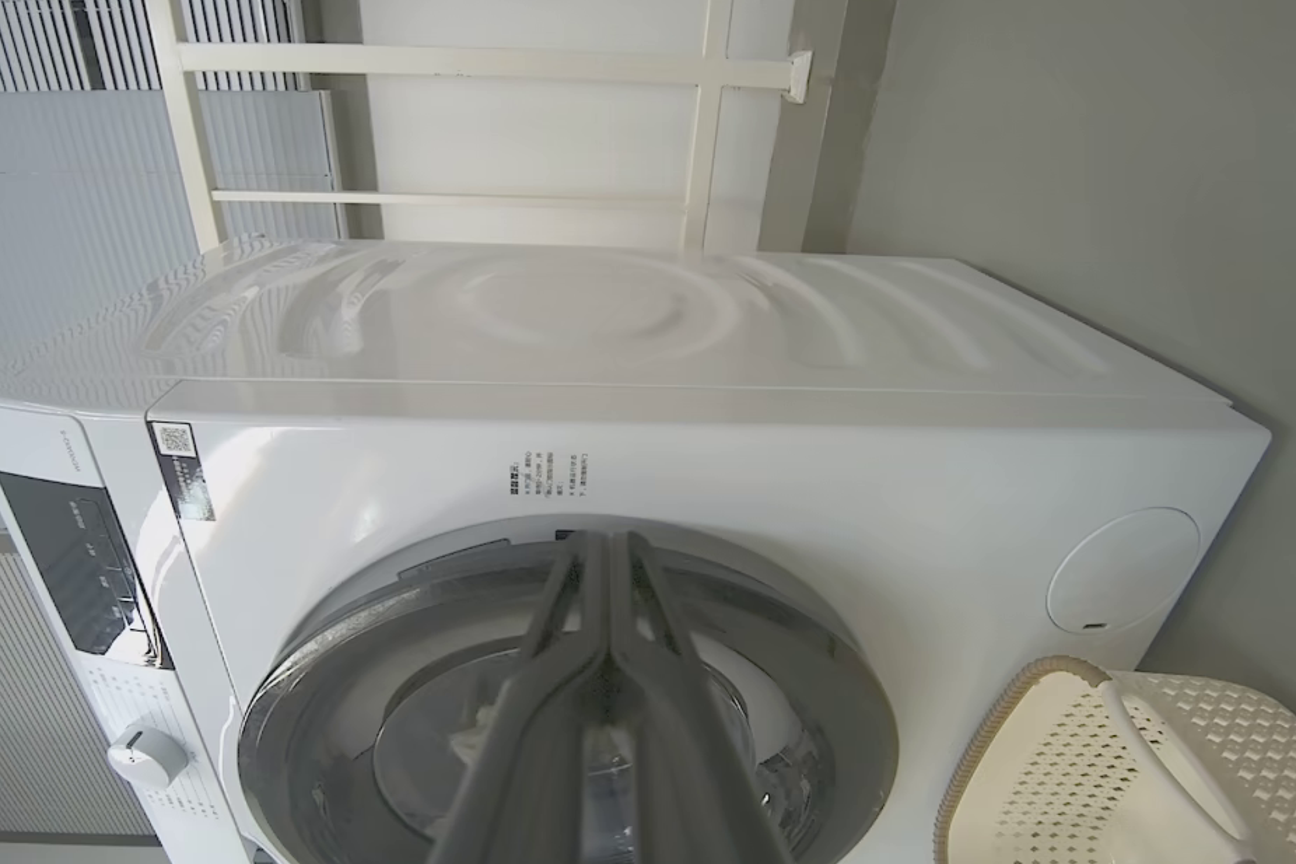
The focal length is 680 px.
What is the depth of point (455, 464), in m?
0.387
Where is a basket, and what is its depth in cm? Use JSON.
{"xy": [1281, 853], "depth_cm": 30.2}
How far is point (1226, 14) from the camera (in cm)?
43.9
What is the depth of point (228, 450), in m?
0.379
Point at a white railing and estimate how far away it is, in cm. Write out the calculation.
Location: (708, 72)
Edges: (164, 92), (804, 92)
Size in pixels = 804 − 164 = 640 px
Physical size ≈ 91.3 cm
Depth = focal length × physical size / size in pixels = 680 × 91.3 / 640 = 97.0 cm
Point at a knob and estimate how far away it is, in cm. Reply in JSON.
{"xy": [149, 758], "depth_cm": 49.1}
